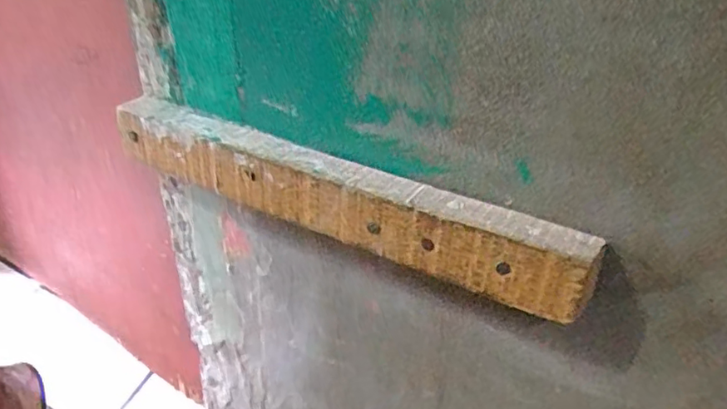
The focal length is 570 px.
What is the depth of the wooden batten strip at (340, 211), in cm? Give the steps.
Edge pixels: (123, 137), (594, 285)
Actual size: about 30.6 cm
Size in pixels = sqrt((594 - 123)^2 + (285 - 137)^2) = 494 px
Distance from the camera = focal length * actual size / size in pixels = 570 * 30.6 / 494 = 35.3 cm
